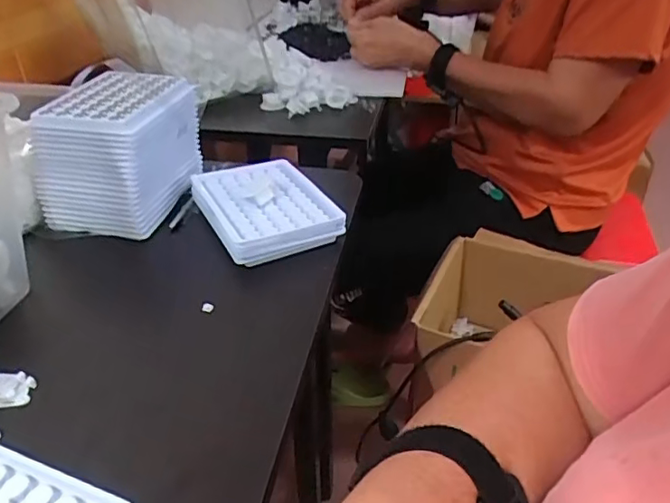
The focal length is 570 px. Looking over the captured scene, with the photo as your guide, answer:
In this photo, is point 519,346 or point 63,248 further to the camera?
point 63,248

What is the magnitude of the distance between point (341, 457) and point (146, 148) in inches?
32.75

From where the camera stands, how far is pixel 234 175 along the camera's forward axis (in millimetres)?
528

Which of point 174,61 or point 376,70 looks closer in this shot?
point 174,61

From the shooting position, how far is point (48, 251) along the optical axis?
18.58 inches

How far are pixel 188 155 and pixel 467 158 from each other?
0.47 meters

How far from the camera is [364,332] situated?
3.980ft

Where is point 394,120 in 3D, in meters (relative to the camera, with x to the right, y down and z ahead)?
(0.099, -0.216, 0.940)

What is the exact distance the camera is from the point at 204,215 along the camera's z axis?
496 millimetres

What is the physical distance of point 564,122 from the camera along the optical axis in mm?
755

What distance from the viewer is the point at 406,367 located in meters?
1.25

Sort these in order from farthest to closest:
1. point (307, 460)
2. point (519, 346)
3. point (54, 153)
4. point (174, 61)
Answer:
1. point (307, 460)
2. point (174, 61)
3. point (54, 153)
4. point (519, 346)

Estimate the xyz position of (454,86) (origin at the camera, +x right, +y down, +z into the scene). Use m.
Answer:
(0.150, -0.208, 0.717)

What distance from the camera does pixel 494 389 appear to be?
0.948 ft

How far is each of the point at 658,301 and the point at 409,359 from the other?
101.7 cm

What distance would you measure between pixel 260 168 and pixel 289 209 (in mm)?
79

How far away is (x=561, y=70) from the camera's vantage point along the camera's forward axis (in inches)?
26.12

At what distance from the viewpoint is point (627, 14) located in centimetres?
69.4

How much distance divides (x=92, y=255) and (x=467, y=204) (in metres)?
0.60

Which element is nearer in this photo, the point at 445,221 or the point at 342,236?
the point at 342,236

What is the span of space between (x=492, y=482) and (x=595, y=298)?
0.383 ft

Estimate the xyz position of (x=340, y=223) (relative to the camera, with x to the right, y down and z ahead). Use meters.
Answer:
(0.004, -0.023, 0.465)

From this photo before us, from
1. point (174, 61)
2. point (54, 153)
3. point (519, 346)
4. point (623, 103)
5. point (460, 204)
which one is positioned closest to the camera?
point (519, 346)
